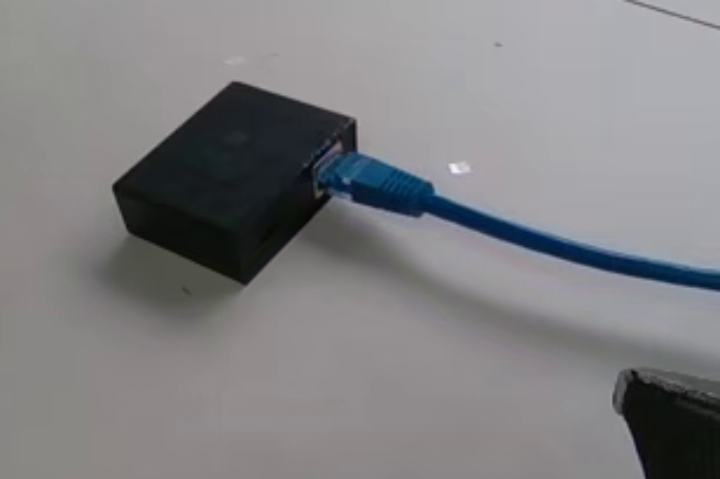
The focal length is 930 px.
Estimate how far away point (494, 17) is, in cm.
30.9
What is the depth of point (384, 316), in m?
0.23
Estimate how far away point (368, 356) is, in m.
0.22
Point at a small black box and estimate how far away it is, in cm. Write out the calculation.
Location: (223, 195)
Edges: (166, 249), (305, 103)
Span in the image = sqrt((305 - 166)**2 + (249 - 103)**2) = 202 px
Physical span ~ 5.8 cm
Distance = focal length * physical span / span in the image = 930 * 5.8 / 202 = 26.7 cm
